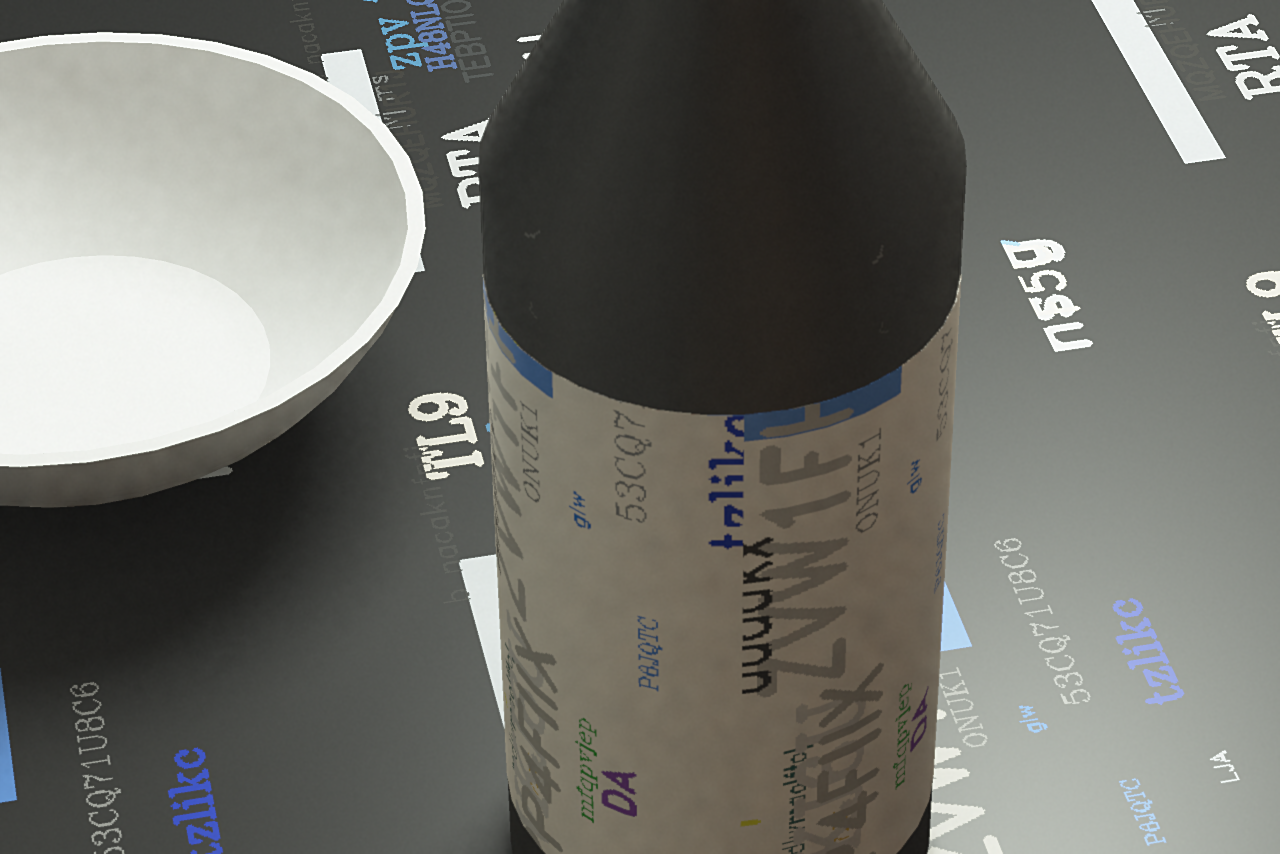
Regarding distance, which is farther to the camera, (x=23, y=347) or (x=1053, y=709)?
(x=23, y=347)

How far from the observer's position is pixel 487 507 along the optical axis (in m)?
0.635

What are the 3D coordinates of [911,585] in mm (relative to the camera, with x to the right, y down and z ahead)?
(38, 22, 517)

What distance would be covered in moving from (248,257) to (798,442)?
8.52 inches

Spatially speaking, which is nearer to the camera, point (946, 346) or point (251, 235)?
point (946, 346)

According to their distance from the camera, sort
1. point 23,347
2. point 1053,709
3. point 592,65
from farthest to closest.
point 23,347, point 1053,709, point 592,65

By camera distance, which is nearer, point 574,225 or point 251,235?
point 574,225

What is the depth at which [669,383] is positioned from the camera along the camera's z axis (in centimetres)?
47.8

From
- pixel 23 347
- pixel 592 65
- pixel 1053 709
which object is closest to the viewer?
pixel 592 65

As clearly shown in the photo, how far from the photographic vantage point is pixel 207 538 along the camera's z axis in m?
0.630

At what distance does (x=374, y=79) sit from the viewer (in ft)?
2.412

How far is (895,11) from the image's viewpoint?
0.752 meters

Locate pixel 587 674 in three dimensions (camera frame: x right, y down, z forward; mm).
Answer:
(-7, 35, 518)

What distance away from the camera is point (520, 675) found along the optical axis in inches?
21.05

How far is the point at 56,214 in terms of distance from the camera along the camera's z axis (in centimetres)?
68.7

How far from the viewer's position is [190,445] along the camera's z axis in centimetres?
59.9

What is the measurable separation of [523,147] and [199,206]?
0.215 metres

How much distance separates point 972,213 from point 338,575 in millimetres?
152

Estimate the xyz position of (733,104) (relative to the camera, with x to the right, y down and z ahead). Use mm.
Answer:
(12, -40, 463)

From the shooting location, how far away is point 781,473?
1.599ft

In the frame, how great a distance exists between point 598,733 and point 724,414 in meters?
0.065

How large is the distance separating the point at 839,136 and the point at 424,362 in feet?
0.686

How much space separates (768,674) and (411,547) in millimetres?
130
